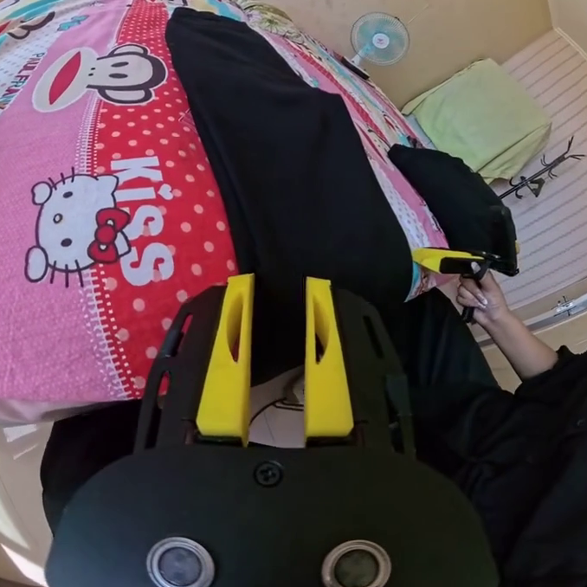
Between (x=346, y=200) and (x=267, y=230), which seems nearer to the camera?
(x=267, y=230)

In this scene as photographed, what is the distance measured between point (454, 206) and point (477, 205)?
8.2cm

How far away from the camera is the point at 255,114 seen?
28.4 cm

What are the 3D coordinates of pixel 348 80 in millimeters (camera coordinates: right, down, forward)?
(284, -1034, 897)

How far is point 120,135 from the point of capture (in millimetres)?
171

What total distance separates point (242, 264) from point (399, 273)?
281 mm

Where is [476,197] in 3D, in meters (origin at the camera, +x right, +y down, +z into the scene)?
(0.552, -0.279, 0.577)

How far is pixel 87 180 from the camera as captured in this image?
142 mm

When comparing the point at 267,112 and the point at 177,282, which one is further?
the point at 267,112

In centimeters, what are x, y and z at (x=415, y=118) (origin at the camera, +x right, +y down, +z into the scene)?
(123.0, -171.2, 186.4)

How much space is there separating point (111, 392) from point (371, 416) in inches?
6.24

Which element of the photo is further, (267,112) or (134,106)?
(267,112)

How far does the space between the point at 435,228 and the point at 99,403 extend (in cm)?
74.0

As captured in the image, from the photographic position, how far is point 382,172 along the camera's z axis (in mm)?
522

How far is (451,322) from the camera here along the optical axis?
0.603 metres

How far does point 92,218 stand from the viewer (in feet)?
0.446

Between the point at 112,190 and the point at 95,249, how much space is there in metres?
0.056

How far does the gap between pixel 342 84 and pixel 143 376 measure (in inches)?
45.18

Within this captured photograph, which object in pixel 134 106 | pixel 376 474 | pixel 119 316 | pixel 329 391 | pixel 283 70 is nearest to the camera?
pixel 376 474

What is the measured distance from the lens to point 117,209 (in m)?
0.149

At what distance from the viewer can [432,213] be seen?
632 mm

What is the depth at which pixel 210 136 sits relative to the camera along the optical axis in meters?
0.226

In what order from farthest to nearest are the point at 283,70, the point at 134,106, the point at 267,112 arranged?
the point at 283,70 > the point at 267,112 > the point at 134,106
